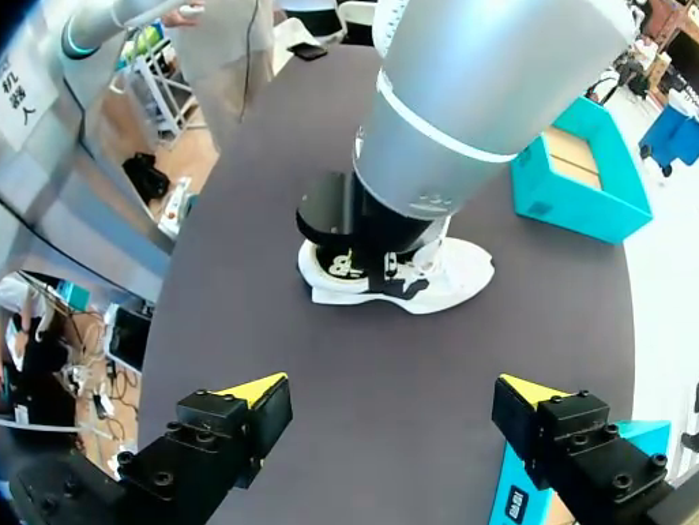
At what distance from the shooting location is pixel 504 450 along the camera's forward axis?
1.093ft

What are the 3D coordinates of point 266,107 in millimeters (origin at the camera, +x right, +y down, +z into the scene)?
(-225, -394, 638)

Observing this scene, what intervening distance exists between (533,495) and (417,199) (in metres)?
0.39

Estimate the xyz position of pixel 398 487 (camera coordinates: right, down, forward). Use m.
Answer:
(0.059, 0.335, 0.328)

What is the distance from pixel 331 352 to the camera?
0.41 m

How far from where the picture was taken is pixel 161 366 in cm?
41.2

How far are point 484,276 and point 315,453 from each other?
36.9cm

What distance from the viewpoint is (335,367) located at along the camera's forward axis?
0.41 meters

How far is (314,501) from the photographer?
32.4 centimetres

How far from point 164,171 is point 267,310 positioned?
1760 millimetres

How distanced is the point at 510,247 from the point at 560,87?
0.44 m

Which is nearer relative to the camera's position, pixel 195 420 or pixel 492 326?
pixel 195 420

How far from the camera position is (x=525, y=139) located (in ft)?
0.38

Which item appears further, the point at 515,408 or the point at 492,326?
the point at 492,326

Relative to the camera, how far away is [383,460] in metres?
0.35

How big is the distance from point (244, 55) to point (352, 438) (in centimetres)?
105.1

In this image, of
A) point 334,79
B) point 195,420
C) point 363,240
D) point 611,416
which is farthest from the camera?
point 334,79

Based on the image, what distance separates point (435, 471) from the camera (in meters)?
0.33

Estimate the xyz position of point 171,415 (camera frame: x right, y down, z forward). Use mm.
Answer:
(-325, 254, 378)

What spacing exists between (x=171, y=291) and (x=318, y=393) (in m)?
0.33

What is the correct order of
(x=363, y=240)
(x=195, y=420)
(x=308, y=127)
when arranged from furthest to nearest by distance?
(x=308, y=127), (x=363, y=240), (x=195, y=420)

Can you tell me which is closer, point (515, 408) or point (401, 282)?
point (515, 408)

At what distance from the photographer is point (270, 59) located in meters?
0.80
